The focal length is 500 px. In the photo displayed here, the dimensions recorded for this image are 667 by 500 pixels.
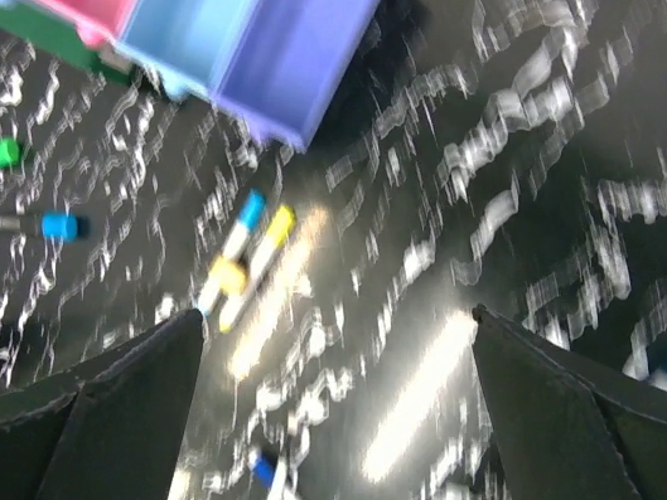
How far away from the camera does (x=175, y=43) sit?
410 millimetres

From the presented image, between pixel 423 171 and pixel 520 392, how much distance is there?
12.13 inches

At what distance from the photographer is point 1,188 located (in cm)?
55.5

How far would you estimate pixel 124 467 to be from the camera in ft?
0.319

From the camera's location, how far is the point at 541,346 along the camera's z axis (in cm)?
11.0

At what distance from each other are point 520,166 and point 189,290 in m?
0.314

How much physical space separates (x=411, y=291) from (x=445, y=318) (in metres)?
0.034

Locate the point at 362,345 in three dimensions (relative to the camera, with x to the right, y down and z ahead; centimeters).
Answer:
(2.5, 8.1, 41.7)

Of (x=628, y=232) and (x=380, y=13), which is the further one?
(x=380, y=13)

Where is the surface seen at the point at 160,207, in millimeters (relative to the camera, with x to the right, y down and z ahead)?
(-168, -42, 484)

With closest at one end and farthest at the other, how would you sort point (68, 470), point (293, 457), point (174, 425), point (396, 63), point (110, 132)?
point (68, 470), point (174, 425), point (396, 63), point (293, 457), point (110, 132)

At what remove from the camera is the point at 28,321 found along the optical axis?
542mm

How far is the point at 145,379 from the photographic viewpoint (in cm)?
10.8

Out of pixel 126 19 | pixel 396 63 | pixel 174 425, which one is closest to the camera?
pixel 174 425

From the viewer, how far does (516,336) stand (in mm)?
114

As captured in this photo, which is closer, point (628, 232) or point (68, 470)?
point (68, 470)

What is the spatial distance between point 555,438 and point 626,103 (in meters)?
0.341

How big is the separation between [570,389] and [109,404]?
0.274 feet

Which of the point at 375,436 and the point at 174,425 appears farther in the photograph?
the point at 375,436

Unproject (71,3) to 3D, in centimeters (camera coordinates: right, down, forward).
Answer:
(-19.7, -18.6, 37.2)

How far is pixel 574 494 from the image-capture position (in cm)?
8.4

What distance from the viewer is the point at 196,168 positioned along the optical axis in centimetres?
47.0

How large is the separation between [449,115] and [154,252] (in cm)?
30.5
